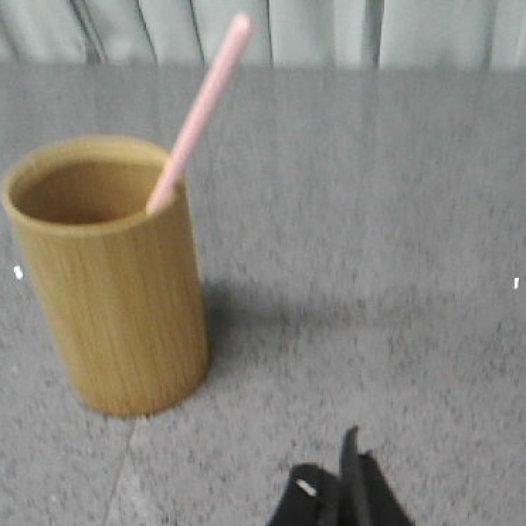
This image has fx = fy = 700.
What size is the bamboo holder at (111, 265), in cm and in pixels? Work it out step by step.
Actual span ≈ 14.7 cm
Opposite edges: (74, 139), (170, 405)
Apparent span = √((170 - 74)² + (405 - 139)²) = 283 px
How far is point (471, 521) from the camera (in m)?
0.34
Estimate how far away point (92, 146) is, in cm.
35.3
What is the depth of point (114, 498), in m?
0.35
